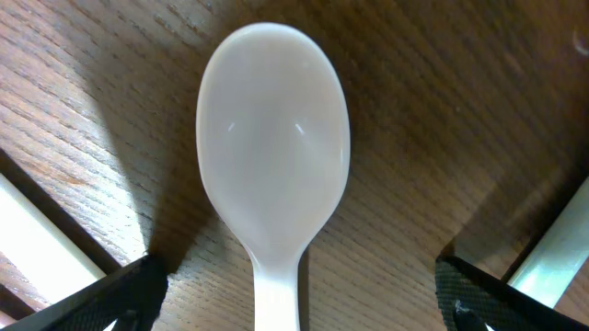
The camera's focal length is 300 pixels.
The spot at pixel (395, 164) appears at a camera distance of 8 cm.
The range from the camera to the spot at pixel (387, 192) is 8 cm.
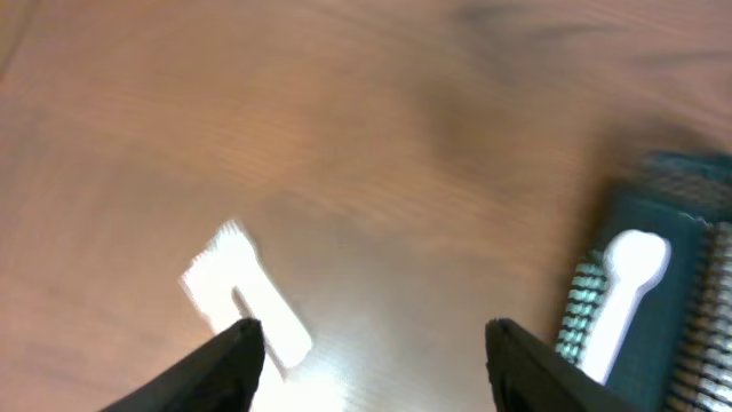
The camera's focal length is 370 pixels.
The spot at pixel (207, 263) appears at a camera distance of 39 cm.
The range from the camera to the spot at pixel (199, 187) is 40 cm.
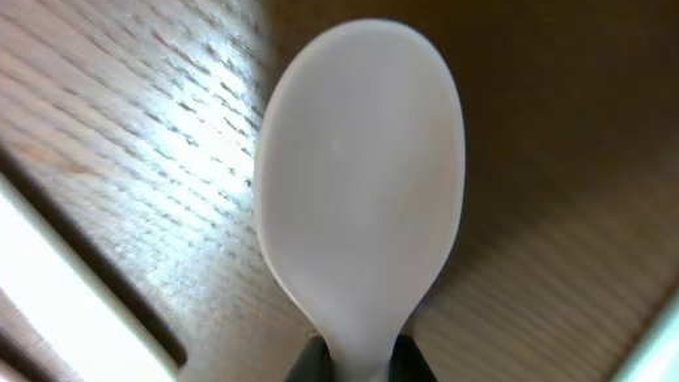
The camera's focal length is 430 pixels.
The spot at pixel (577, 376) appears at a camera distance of 11 cm.
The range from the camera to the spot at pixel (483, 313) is 10 cm.
